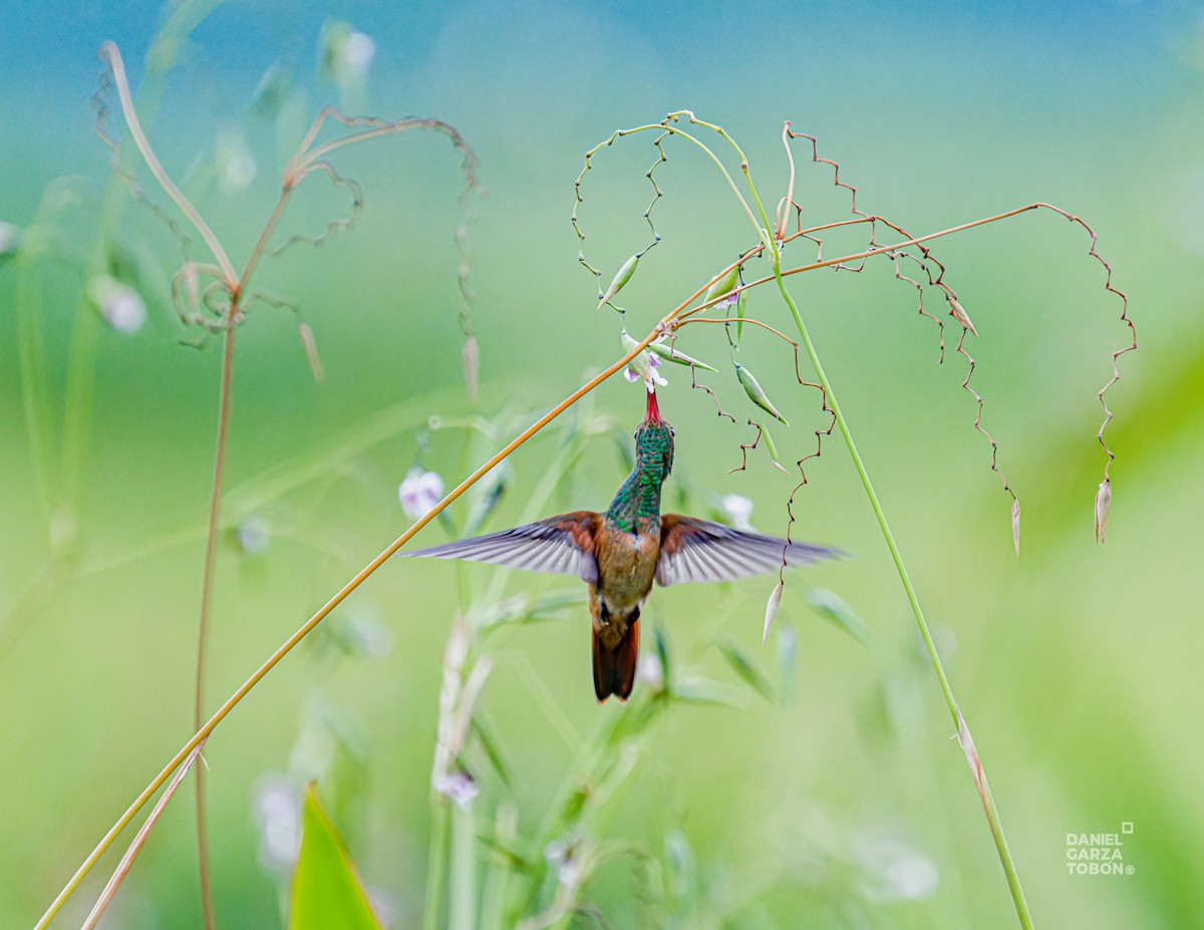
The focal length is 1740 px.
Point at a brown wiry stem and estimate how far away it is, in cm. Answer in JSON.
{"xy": [499, 457], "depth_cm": 41.0}
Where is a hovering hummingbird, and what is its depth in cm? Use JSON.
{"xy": [630, 554], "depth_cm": 51.3}
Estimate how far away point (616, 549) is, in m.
0.514
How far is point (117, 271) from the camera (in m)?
0.614
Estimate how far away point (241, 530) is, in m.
0.636
